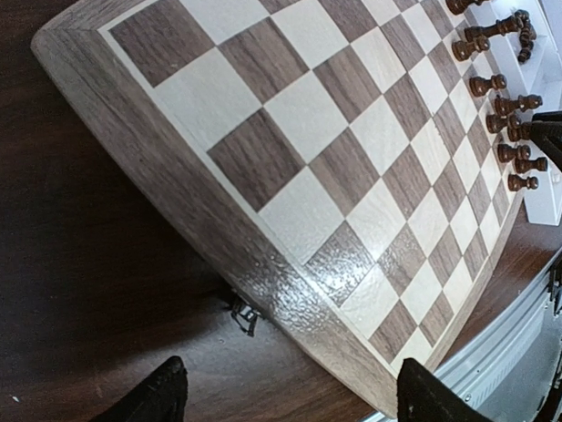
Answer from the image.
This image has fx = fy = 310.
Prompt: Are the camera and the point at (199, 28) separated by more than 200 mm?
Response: No.

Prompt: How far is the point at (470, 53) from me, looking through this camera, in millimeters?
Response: I'd say 170 mm.

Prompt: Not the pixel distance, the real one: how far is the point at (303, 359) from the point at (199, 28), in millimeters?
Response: Straight line: 172 mm.

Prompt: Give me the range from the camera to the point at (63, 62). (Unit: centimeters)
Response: About 8.2 cm.

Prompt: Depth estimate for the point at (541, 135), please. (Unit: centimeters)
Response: Around 18.5 cm.

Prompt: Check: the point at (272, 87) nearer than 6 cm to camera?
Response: No.

